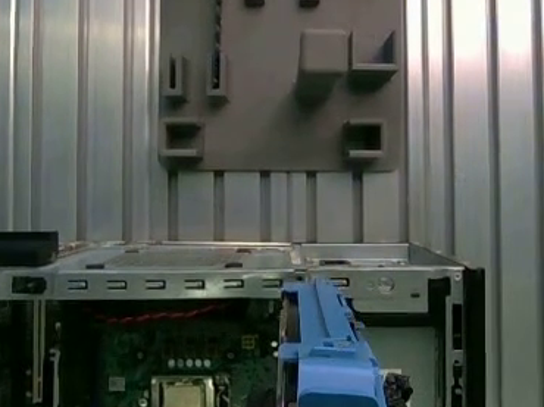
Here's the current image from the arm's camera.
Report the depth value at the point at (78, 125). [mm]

502 mm

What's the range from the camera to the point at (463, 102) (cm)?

50 cm

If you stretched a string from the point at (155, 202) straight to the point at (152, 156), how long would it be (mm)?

39 mm

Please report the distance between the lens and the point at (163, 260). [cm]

38 cm

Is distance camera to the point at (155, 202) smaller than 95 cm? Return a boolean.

true

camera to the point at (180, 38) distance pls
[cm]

49 cm

